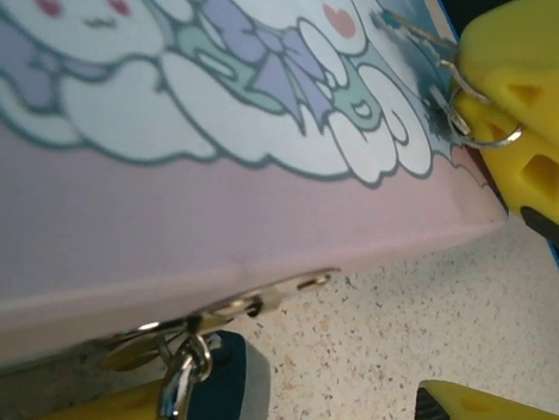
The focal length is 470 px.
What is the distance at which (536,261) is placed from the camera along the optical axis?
0.419 meters

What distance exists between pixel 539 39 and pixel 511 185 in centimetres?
3.2

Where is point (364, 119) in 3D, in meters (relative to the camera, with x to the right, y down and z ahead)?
(0.014, -0.015, 0.078)

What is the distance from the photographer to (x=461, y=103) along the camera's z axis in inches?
3.70

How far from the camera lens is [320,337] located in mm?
158

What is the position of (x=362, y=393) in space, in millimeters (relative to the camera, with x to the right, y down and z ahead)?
(30, 66, 162)

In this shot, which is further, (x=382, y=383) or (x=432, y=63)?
(x=382, y=383)

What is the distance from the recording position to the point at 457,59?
91mm

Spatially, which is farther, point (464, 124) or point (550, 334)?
point (550, 334)

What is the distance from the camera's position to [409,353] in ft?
0.641

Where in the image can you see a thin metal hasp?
[273, 294]

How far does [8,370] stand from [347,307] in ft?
0.385

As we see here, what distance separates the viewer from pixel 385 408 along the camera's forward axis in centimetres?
16.8

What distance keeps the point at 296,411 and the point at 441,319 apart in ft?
0.400

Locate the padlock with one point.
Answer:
(223,407)

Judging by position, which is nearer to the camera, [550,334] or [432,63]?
[432,63]

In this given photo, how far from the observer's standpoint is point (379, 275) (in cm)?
20.4

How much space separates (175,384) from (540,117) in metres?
0.080

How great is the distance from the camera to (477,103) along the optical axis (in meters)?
0.092
